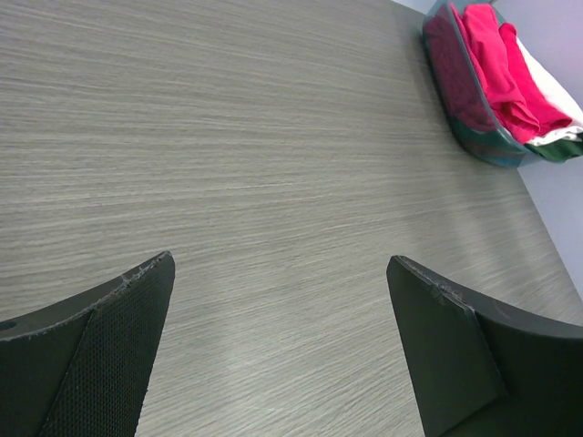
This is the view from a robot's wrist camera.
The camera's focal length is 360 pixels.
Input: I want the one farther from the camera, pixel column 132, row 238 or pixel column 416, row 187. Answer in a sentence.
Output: Comparing pixel column 132, row 238 with pixel column 416, row 187, the object at greater depth is pixel column 416, row 187.
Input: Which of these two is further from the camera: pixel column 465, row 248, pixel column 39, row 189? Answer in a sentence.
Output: As for pixel column 465, row 248 and pixel column 39, row 189, the farther away is pixel column 465, row 248.
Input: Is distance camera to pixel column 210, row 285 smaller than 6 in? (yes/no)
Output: No.
